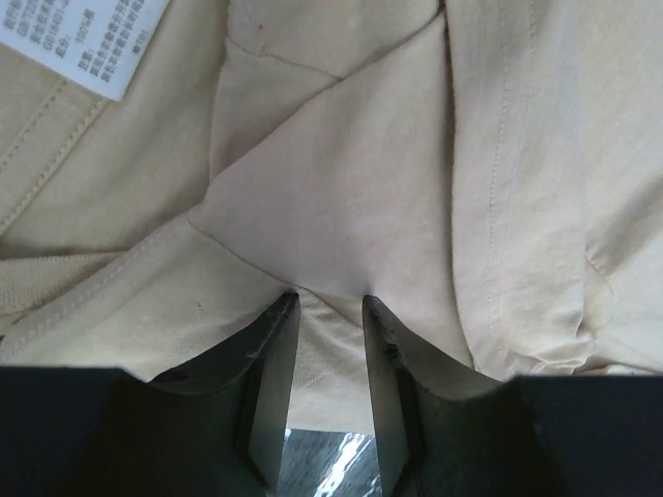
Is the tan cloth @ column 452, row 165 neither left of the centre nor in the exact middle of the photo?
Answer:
yes
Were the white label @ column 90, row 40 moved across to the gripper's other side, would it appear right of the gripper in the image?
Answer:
yes
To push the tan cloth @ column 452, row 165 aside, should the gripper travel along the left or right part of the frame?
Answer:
right
